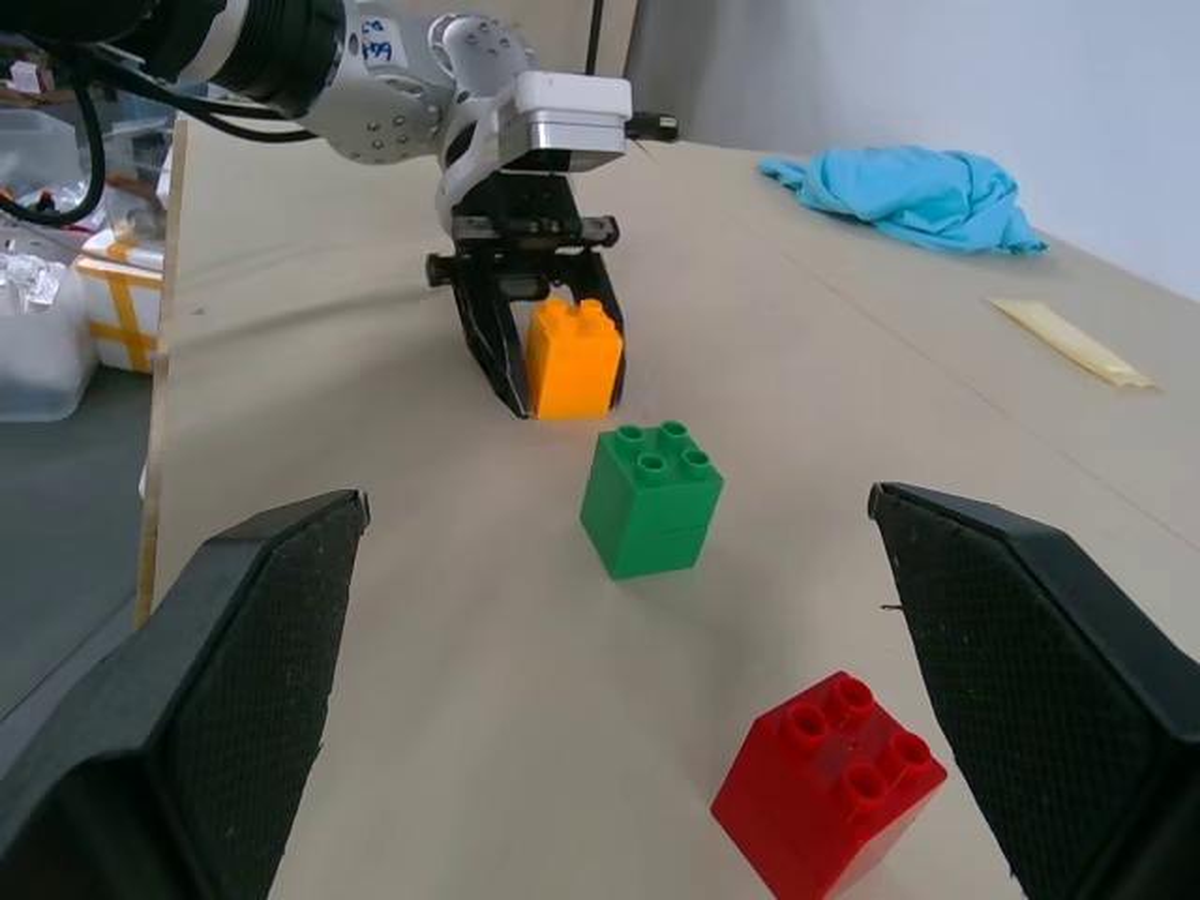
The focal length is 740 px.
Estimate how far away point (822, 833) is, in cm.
14.7
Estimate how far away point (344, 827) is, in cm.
15.8
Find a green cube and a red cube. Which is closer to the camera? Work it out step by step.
Green cube: pixel (657, 486), depth ≈ 22.1 cm
Red cube: pixel (827, 782), depth ≈ 14.8 cm
Compare the depths: 14.8 < 22.1
Closer to the camera: red cube
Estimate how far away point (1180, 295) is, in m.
0.67
